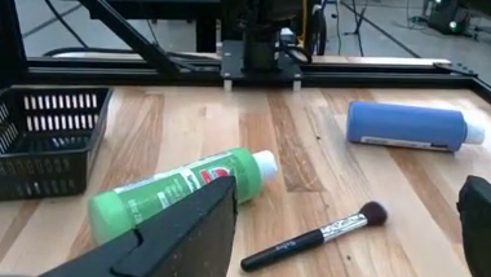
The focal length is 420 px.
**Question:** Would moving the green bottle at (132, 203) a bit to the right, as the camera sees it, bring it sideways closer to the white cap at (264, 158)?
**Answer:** Yes.

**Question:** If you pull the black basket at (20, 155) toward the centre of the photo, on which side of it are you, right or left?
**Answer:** Right.

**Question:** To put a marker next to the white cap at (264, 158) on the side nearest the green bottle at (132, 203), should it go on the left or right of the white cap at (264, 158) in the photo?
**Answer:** Left.

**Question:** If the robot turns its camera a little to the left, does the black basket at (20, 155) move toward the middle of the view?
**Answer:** Yes.

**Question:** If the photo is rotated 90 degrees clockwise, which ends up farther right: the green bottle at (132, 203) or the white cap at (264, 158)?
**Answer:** The white cap.

